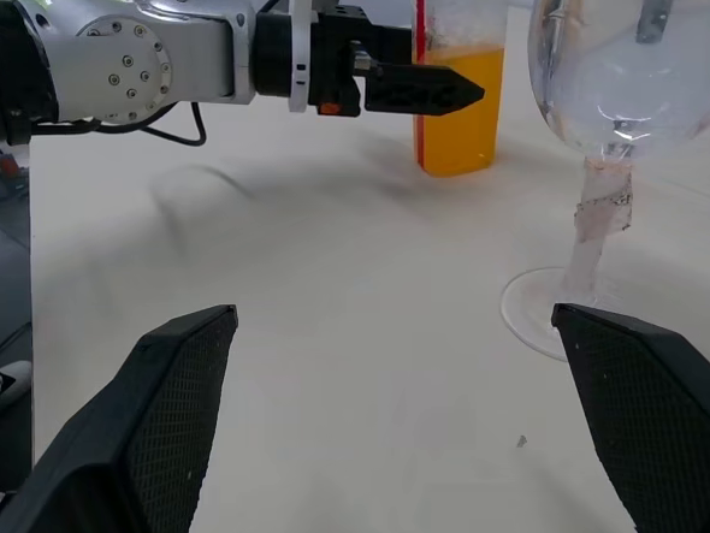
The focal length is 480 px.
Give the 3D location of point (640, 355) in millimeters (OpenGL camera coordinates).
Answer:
(45, -14, -75)

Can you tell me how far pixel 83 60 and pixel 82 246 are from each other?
136mm

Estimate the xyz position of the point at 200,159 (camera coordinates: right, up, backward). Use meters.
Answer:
(-0.136, 0.094, -0.421)

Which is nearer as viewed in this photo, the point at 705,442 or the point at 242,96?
the point at 705,442

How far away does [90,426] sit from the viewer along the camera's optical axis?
0.060 meters

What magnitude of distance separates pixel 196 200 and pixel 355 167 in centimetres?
12.5

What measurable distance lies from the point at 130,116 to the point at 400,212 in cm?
17.2

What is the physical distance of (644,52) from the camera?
141 mm

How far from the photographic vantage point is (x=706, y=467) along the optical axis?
0.061 meters

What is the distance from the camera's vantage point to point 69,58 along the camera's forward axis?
240 mm

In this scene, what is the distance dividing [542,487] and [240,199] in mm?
277

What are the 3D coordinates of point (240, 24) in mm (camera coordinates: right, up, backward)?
(-65, 137, -270)

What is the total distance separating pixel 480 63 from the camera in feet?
1.014

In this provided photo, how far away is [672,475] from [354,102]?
0.271 m

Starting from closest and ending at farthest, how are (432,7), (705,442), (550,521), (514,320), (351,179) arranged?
1. (705,442)
2. (550,521)
3. (514,320)
4. (432,7)
5. (351,179)

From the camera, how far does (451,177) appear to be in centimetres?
34.7

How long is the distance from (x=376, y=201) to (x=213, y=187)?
0.136m

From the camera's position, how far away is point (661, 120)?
15.0 centimetres

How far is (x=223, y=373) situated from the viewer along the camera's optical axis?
0.321ft

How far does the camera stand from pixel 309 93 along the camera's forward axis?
0.292 metres

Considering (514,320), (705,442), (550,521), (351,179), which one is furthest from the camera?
(351,179)

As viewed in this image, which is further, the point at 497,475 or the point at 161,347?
the point at 497,475

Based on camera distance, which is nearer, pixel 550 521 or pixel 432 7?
pixel 550 521
